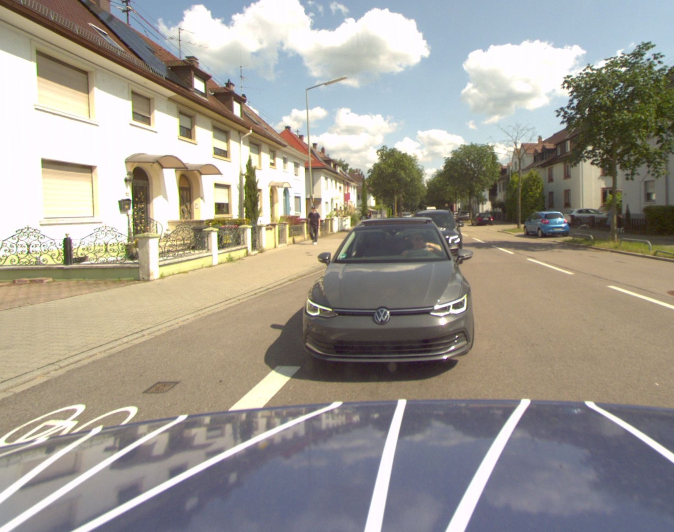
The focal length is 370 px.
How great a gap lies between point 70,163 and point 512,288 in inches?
483

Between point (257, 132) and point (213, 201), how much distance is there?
5540mm

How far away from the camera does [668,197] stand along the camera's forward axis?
63.4 feet

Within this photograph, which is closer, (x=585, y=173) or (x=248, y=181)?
(x=248, y=181)

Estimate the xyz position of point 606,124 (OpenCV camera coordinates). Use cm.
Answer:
(1000, -518, 1147)

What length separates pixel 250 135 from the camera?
2080 centimetres

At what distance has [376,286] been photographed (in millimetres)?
3950

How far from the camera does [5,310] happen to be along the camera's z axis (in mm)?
7445

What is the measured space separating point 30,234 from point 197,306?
20.4 feet

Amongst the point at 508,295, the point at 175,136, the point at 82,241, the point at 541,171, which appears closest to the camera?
the point at 508,295

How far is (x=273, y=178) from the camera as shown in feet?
84.7

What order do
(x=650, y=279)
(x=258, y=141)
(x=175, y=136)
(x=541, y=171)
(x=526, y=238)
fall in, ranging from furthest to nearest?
(x=541, y=171), (x=258, y=141), (x=526, y=238), (x=175, y=136), (x=650, y=279)

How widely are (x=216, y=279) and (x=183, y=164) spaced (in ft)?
28.2

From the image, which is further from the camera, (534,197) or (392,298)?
(534,197)

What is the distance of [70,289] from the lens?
9.08 m

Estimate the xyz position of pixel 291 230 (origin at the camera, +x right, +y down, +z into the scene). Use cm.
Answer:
(-194, -170, 1755)

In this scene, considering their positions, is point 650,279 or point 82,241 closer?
point 650,279

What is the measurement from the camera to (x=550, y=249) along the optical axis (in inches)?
550

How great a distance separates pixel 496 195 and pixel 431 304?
61.5 metres

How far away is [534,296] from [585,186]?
3279cm

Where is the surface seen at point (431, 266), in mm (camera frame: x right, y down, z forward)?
(1406, 3, 5232)

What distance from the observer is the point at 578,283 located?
23.8 feet

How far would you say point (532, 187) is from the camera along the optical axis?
33.5 m
